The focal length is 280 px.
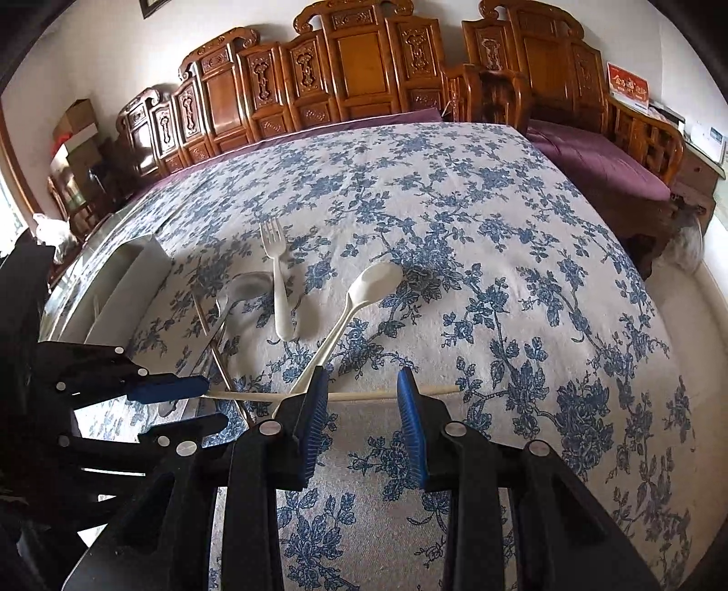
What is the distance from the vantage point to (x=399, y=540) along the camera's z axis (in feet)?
0.358

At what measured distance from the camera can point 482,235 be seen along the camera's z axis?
9.51 inches

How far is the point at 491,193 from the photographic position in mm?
286

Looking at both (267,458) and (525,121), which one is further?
(525,121)

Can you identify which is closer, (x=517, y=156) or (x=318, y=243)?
(x=318, y=243)

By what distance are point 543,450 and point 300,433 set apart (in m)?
0.075

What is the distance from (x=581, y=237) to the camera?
220mm

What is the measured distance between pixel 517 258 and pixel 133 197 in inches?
77.89

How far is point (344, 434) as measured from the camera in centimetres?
15.5

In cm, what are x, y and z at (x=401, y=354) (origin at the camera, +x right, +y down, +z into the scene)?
(2.6, 3.1, 18.2)

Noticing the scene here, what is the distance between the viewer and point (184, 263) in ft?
1.025

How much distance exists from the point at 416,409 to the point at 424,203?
0.252 m

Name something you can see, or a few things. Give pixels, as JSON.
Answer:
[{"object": "purple cushion", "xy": [601, 164]}]

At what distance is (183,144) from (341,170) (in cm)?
142.8

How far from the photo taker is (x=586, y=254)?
8.06 inches

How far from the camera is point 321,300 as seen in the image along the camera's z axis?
0.225 metres

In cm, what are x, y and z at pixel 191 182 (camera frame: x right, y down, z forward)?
(-43.2, -31.5, 56.2)
